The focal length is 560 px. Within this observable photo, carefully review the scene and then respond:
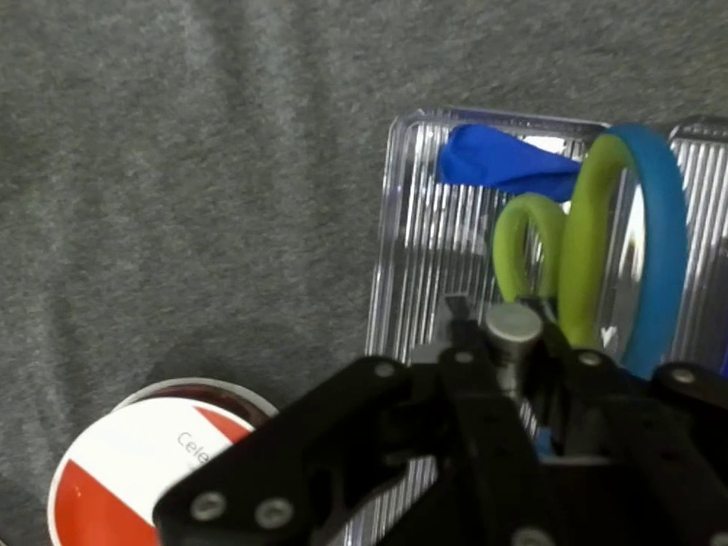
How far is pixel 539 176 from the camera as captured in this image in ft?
0.699

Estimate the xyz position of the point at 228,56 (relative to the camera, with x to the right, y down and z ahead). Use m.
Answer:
(-0.053, -0.086, 0.224)

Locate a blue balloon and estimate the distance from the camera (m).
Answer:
(497, 159), 0.213 m

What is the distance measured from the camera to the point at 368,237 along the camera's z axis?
0.234 m

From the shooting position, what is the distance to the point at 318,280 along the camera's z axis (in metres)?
0.238

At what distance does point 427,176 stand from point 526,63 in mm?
59

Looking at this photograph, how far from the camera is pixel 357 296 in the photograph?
238 millimetres

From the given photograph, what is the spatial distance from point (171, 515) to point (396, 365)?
0.056 metres

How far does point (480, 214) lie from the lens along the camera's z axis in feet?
0.754

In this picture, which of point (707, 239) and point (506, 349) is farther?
point (707, 239)

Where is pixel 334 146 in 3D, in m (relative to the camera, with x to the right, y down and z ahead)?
(-0.012, -0.051, 0.228)

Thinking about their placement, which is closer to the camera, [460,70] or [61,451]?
[460,70]

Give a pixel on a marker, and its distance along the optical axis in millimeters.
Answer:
(515, 324), 142 millimeters

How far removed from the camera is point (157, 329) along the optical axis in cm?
24.4

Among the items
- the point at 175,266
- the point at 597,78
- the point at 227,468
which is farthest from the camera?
the point at 175,266

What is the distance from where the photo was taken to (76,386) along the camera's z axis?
0.814 feet

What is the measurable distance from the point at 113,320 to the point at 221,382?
53 millimetres

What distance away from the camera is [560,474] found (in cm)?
9.0

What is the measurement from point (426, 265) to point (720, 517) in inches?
6.66
